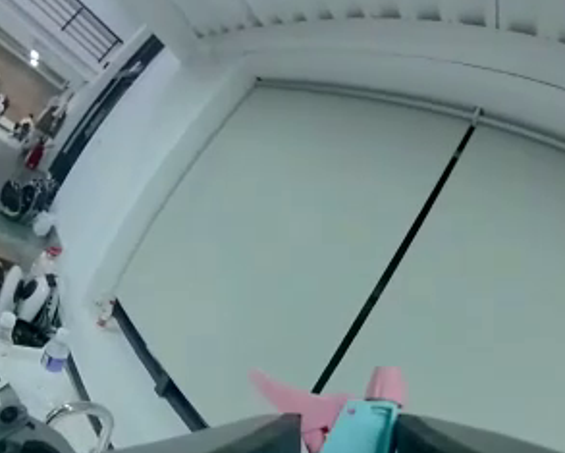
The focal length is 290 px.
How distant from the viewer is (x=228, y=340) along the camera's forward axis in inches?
55.41

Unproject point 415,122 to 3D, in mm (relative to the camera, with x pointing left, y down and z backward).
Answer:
(-691, -584, -1435)

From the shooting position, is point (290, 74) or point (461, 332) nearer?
point (461, 332)

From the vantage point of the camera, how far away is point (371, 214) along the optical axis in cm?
130.6

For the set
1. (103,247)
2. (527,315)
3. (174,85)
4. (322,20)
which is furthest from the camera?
(174,85)

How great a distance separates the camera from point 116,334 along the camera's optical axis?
6.243 ft

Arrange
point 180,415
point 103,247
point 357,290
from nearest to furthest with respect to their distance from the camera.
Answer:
point 357,290 → point 180,415 → point 103,247

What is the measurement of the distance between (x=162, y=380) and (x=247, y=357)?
65.5 cm

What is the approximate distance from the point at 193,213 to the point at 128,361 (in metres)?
1.084

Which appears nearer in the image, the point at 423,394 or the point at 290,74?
the point at 423,394

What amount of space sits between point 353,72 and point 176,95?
1841 millimetres

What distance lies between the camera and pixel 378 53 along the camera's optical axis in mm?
1480

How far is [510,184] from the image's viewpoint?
101.8 centimetres

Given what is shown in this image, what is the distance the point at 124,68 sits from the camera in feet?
18.878

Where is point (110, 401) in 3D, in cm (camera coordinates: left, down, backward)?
(121.9, 112.2, -167.4)

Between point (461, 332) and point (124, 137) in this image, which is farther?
point (124, 137)

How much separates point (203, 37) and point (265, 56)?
1.259 m

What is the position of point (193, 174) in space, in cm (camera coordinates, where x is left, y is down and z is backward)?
(68.8, -40.6, -228.4)

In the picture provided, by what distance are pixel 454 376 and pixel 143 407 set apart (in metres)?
1.715

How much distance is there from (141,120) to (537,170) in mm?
3381

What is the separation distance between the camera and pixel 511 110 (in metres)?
1.105

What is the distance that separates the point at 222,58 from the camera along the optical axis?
2650mm

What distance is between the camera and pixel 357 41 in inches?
61.84
